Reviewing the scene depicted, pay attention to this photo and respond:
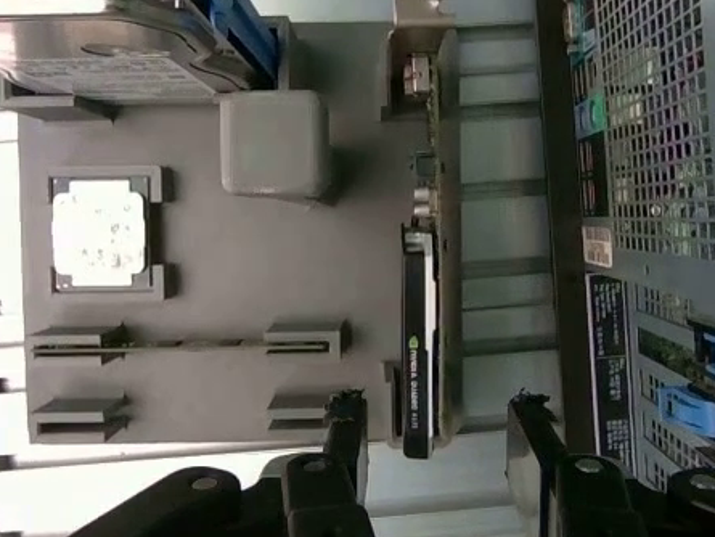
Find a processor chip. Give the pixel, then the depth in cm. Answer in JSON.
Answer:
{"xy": [102, 233], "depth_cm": 30.5}

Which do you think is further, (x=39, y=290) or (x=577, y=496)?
(x=39, y=290)

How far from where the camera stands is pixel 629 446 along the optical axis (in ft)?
0.990

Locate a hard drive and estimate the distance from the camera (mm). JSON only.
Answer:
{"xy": [71, 42], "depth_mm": 197}

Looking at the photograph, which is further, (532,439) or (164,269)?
(164,269)

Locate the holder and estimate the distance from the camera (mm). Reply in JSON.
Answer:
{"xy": [246, 278], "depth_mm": 319}

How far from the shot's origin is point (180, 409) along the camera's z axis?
0.326 meters

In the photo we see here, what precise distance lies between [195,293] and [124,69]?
0.122 metres

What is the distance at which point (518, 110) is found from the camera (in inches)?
12.22

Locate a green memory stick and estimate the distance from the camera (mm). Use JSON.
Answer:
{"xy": [182, 346], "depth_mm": 308}

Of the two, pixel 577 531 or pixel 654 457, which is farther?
pixel 654 457

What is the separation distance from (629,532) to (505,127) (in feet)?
0.836

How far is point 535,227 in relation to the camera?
1.033 feet

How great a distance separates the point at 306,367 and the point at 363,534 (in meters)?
0.237

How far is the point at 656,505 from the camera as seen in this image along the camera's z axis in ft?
0.328

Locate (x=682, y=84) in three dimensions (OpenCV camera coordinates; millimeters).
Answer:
(100, -57, 185)

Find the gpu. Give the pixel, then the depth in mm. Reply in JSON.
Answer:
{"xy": [426, 272], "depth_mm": 239}

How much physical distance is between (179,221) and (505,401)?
0.187 m

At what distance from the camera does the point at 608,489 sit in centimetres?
9.6

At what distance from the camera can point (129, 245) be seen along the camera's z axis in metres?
0.305

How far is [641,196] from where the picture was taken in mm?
224

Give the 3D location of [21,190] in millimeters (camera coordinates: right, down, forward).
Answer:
(-165, -39, 322)
